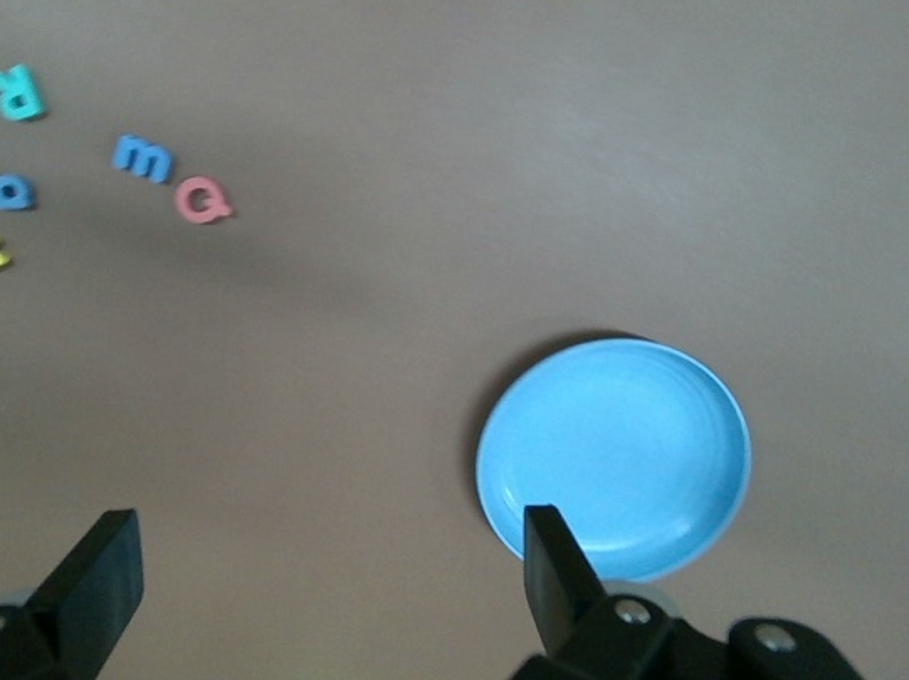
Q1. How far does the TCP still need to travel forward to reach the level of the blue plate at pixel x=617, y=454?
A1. 312 millimetres.

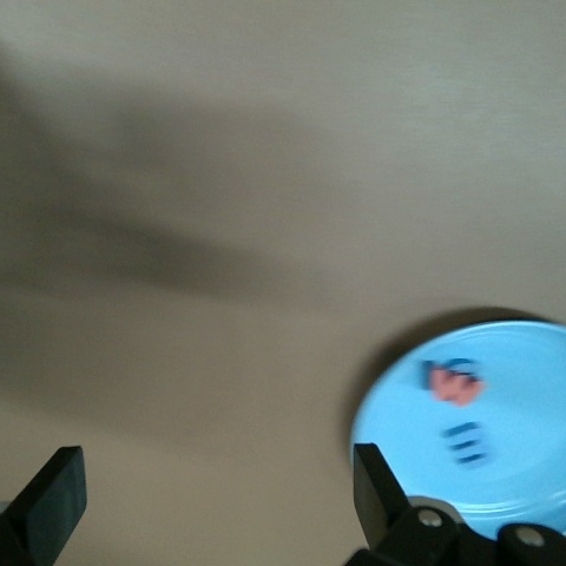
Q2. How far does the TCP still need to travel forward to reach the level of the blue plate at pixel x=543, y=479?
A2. 167 millimetres.

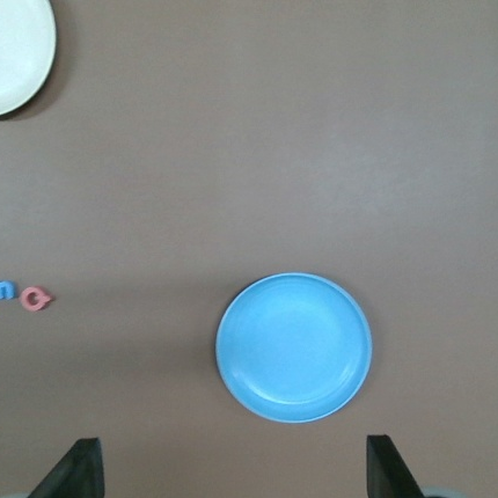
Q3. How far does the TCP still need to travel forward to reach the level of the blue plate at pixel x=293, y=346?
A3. 420 millimetres.

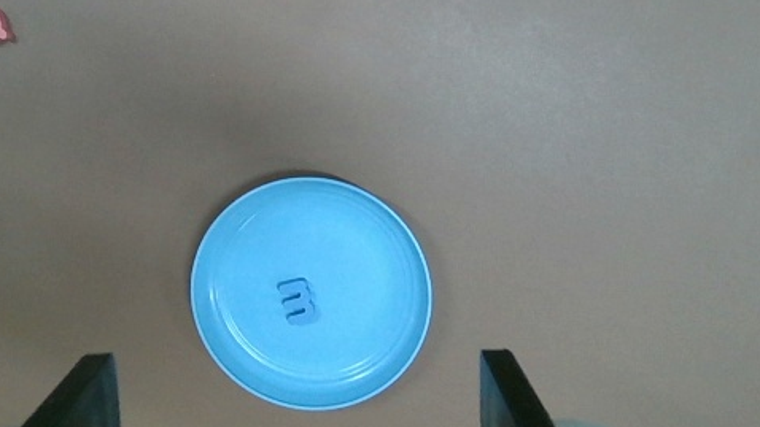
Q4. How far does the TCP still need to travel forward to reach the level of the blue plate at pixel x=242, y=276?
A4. 344 millimetres.

